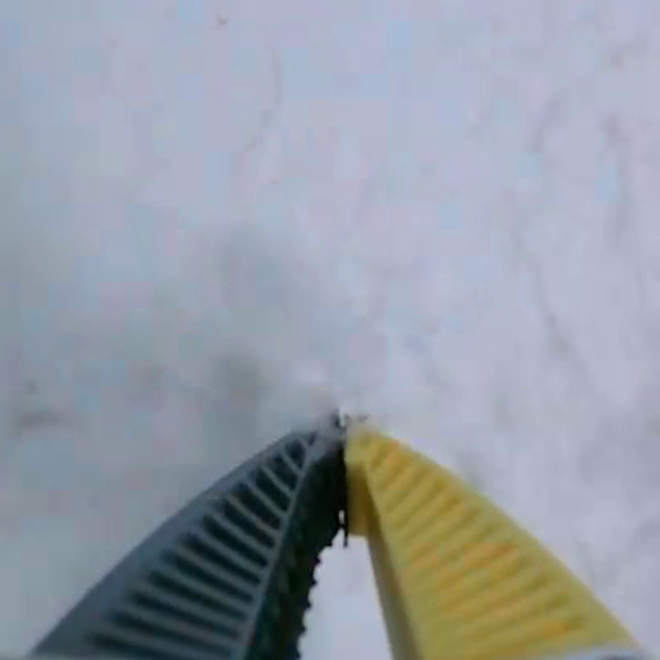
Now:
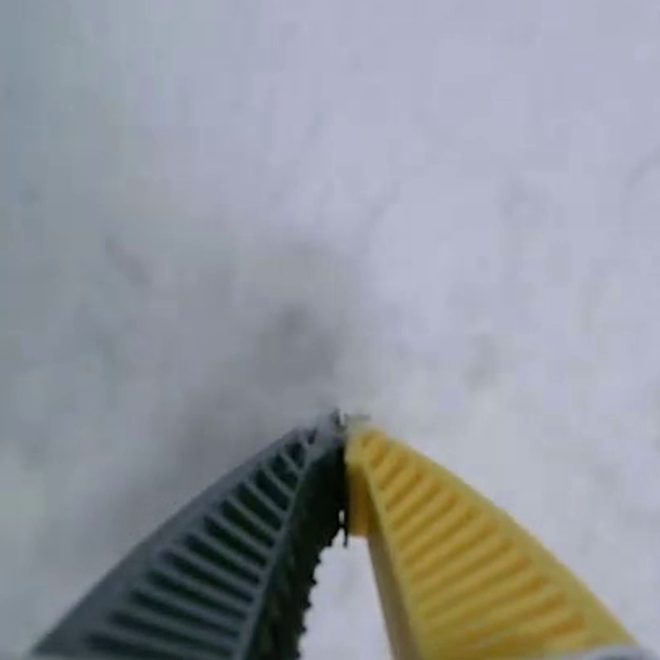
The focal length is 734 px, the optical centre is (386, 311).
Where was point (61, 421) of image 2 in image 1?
out of view
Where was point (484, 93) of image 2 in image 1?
[97, 138]
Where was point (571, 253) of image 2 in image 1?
[213, 253]
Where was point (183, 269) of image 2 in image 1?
out of view
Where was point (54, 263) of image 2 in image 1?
out of view
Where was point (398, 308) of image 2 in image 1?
[76, 347]
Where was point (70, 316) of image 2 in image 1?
out of view
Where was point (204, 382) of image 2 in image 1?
out of view
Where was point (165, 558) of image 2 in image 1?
on the gripper
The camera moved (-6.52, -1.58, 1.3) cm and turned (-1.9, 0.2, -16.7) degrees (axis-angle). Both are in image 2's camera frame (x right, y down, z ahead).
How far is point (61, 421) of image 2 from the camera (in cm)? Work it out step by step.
In image 1: out of view, so can't triangulate
Estimated depth ≈ 13.9 cm
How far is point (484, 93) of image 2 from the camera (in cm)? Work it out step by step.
In image 1: (97, 138)
Lens distortion: small
Corrected for the turn = (97, 138) rotated by (1.9, -0.2, 16.7) degrees = (157, 35)
Parallax in x = 157 - 484 = -327 px
Pixels from centre = 157 - 386 = -229 px
Depth = (focal length · move right - pixels from centre · move ahead) / parallax = (734 · (-6.52) - (-229) · 1.3) / (-327) = (-4785.68 - (-297.7)) / (-327) = -4487.98 / (-327) = 13.7 cm
